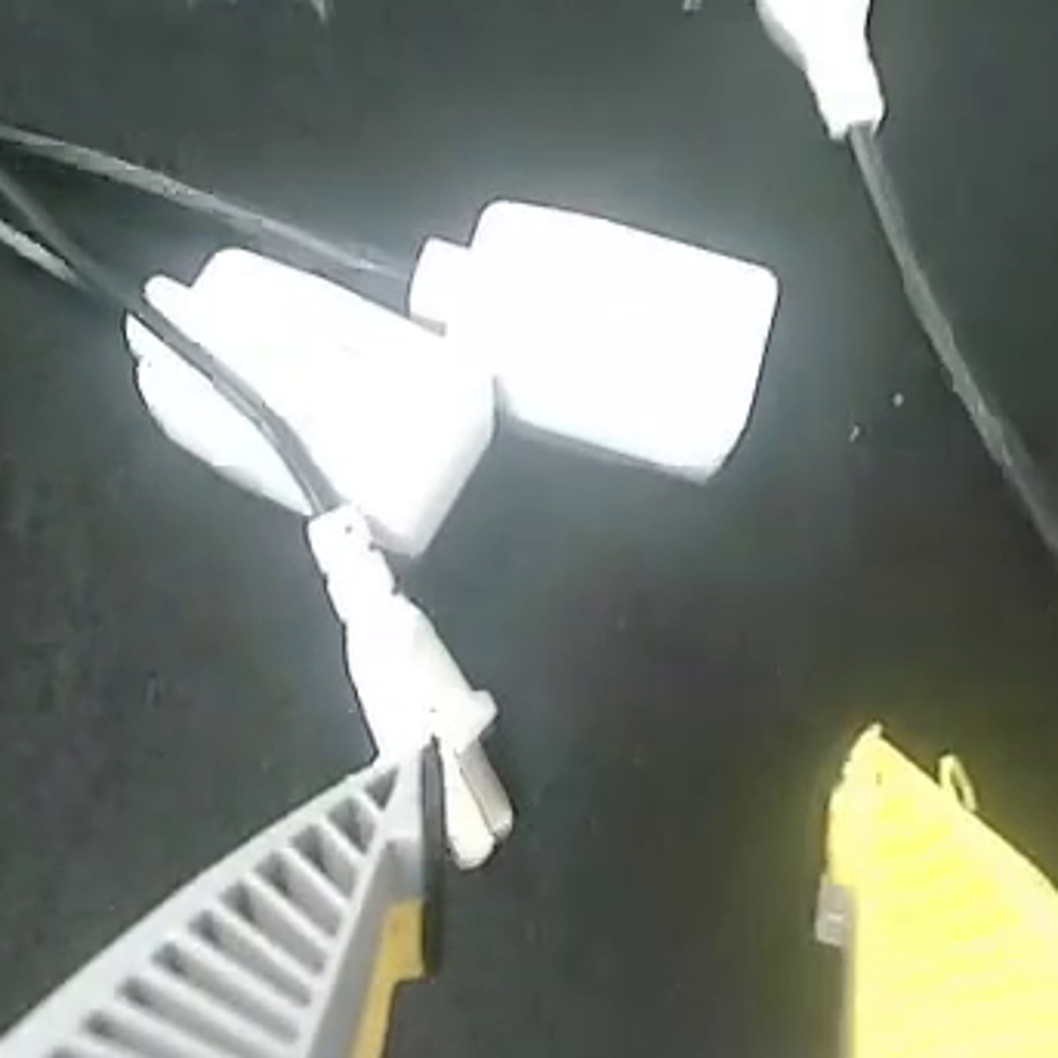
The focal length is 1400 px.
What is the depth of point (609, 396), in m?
0.215
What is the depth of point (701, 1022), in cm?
20.6
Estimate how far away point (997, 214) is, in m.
0.250
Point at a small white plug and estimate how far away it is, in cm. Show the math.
Location: (411, 692)
Edges: (311, 550), (507, 827)
Size in the image = sqrt((507 - 311)^2 + (827 - 550)^2) = 339 px
Physical size: about 5.0 cm
Distance = focal length * physical size / size in the image = 1400 * 5.0 / 339 = 20.6 cm
